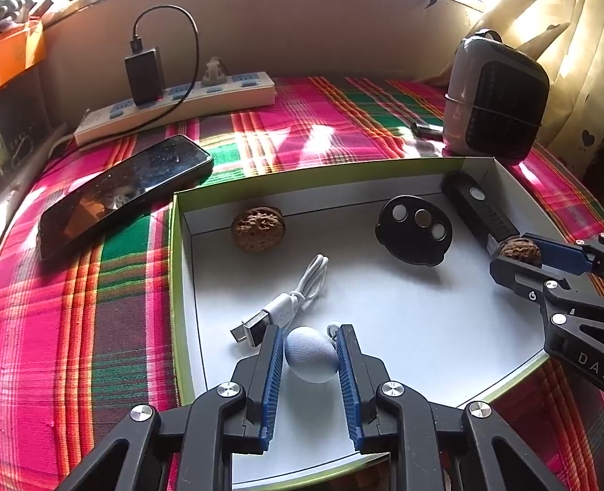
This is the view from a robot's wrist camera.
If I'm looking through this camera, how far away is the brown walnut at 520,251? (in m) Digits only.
0.142
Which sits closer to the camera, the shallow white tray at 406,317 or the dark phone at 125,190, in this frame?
shallow white tray
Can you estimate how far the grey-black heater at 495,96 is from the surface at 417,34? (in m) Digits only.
0.325
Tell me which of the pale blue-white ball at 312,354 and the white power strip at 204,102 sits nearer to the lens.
pale blue-white ball
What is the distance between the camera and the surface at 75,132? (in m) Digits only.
0.254
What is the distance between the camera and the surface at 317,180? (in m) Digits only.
0.172
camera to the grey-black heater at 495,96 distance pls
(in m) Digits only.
0.200
